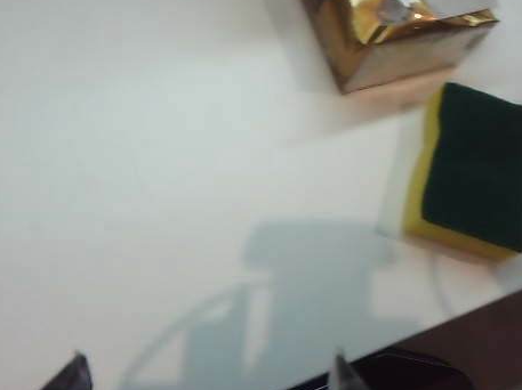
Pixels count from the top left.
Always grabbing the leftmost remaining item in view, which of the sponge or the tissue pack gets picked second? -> the sponge
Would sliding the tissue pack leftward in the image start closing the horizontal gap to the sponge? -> no
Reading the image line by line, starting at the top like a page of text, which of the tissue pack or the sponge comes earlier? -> the tissue pack
